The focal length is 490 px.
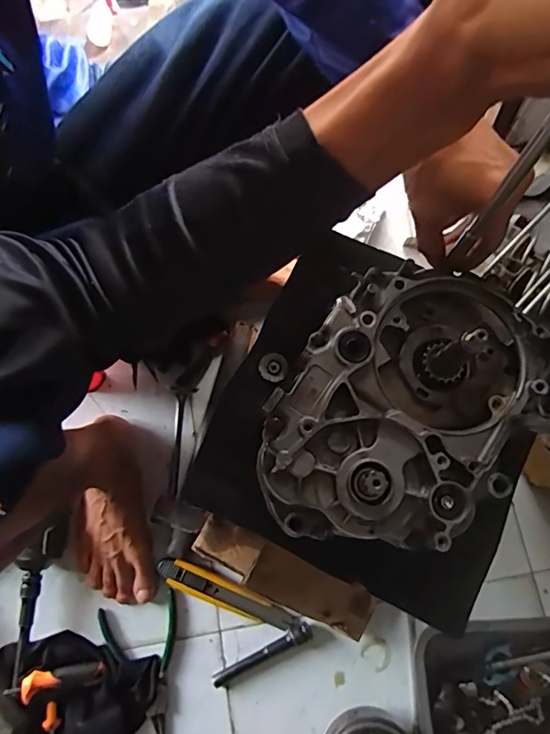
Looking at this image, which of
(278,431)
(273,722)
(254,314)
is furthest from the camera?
(254,314)

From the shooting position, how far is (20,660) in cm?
57.1

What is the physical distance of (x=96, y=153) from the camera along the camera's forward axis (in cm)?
42.0

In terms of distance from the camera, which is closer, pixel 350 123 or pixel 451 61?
pixel 451 61

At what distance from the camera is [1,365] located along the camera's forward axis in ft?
0.817

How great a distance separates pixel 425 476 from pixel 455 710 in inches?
14.73

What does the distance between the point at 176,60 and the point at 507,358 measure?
1.259 feet

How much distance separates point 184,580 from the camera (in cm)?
59.6

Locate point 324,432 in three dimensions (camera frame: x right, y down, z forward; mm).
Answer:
(37, 49, 363)

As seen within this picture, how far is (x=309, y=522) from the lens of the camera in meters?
0.363

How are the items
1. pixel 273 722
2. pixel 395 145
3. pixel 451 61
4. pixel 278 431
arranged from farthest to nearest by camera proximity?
1. pixel 273 722
2. pixel 278 431
3. pixel 395 145
4. pixel 451 61

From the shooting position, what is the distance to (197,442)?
66.1 centimetres

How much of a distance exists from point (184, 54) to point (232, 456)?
36.2 centimetres

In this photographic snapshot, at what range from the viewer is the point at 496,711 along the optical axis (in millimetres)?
563

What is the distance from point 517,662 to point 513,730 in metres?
0.074

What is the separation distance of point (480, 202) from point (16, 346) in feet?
0.997

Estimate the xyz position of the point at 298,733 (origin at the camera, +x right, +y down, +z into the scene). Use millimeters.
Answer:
(27, 426, 567)

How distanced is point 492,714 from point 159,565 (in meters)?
0.424

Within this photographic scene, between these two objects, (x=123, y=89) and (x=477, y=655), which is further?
(x=477, y=655)

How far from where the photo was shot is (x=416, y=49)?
193 mm

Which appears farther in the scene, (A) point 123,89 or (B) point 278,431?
(A) point 123,89

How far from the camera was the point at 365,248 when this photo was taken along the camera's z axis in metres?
0.510

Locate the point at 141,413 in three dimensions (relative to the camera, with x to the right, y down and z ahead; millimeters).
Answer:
(-183, 63, 669)
